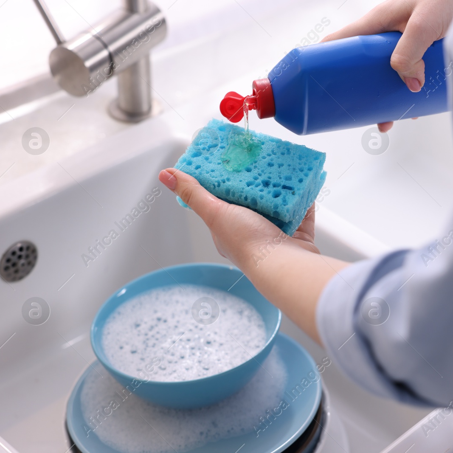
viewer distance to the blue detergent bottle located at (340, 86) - 73 cm
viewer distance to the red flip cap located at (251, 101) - 73 cm
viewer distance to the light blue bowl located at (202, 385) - 79 cm
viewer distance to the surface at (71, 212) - 94 cm
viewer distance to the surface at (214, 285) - 92 cm
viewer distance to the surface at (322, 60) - 72 cm
